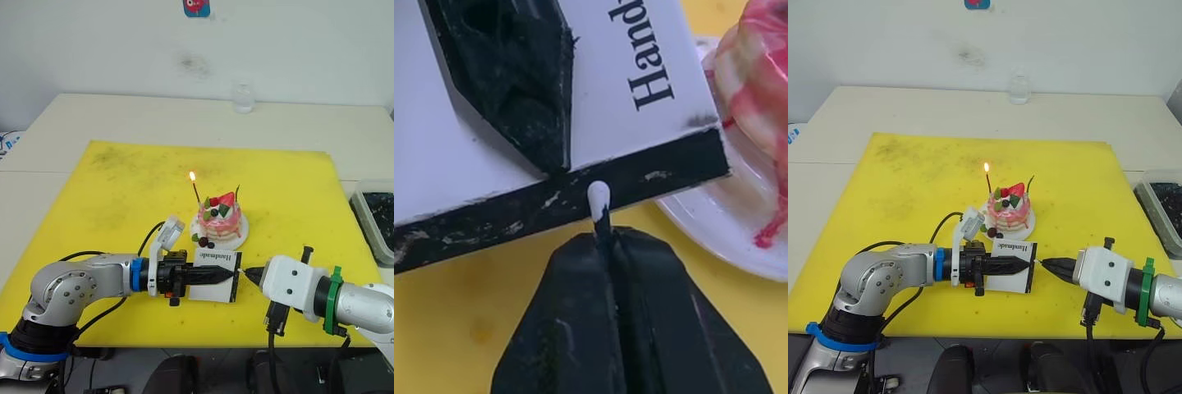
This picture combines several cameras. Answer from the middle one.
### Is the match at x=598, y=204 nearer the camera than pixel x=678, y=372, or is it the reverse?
Pixel x=678, y=372.

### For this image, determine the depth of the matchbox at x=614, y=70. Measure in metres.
Approx. 0.113 m.

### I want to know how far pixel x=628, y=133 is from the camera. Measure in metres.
Approx. 0.110 m.

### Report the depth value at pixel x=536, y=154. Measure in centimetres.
Approx. 10.7 cm.

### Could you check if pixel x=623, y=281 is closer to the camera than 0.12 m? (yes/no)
Yes.

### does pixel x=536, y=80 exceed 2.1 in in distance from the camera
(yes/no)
Yes.

